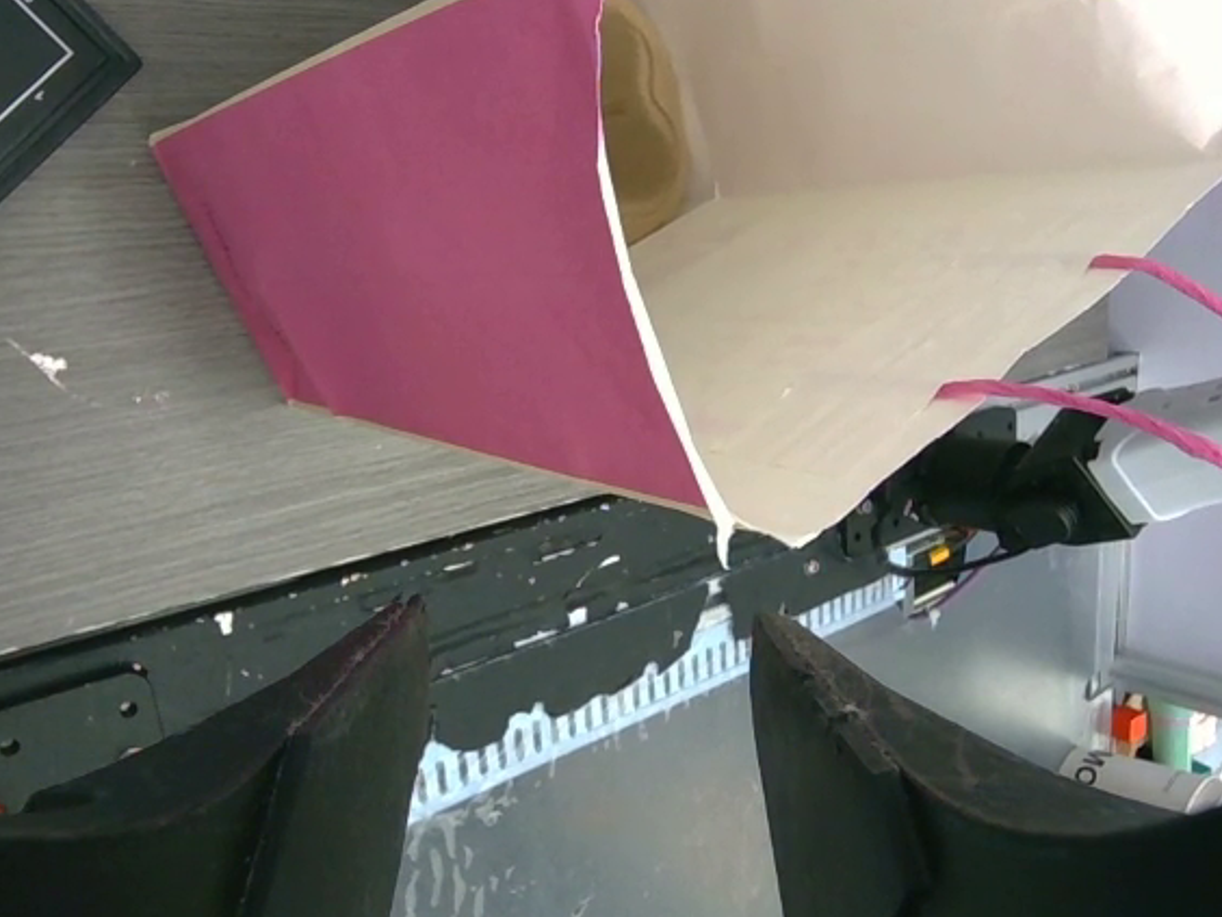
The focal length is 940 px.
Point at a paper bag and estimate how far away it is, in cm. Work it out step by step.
Location: (950, 137)
Edges: (213, 264), (1086, 264)
Span in pixels = 1086 - 213 = 873 px
Actual span ≈ 28.8 cm
Distance from the camera = focal length × actual span / span in pixels = 940 × 28.8 / 873 = 31.0 cm
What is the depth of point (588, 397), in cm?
18.8
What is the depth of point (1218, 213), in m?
0.739
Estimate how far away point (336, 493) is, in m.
0.404
